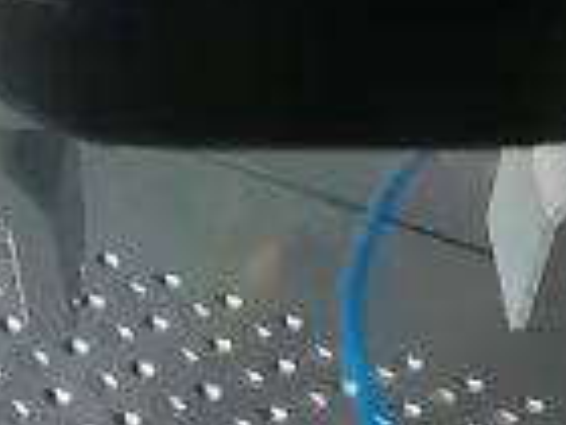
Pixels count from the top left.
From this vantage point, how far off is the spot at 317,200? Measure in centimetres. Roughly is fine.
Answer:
43 centimetres from the camera.
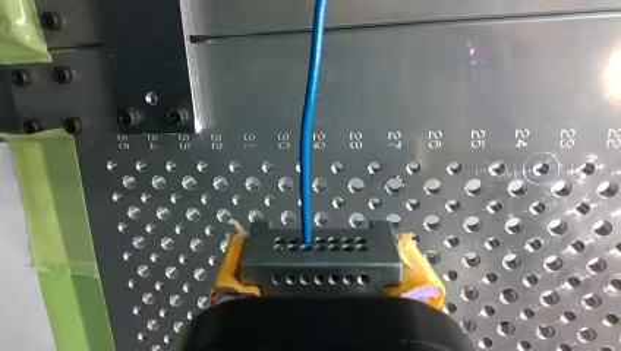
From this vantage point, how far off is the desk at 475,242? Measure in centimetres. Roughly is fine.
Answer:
23 centimetres from the camera.
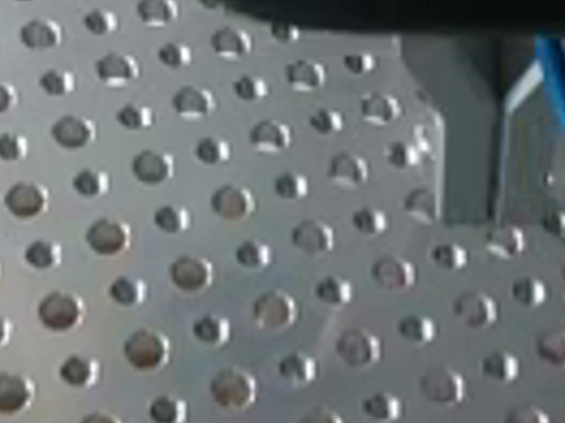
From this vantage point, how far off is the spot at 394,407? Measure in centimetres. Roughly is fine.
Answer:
28 centimetres from the camera.
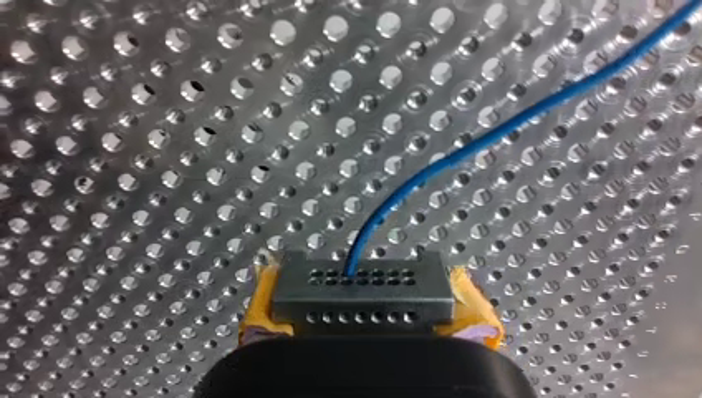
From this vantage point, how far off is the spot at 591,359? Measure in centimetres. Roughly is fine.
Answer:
30 centimetres from the camera.
